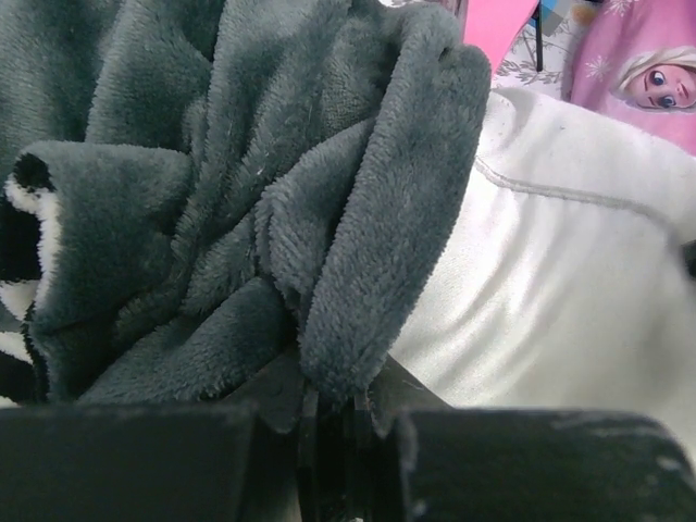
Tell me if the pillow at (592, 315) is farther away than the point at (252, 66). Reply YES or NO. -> YES
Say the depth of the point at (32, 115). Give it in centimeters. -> 11.6 cm
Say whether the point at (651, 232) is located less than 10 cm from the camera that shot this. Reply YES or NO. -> NO
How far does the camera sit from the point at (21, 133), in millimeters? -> 115 mm
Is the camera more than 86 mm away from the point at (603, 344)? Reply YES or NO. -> YES
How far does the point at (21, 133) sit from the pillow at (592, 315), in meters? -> 0.164 m
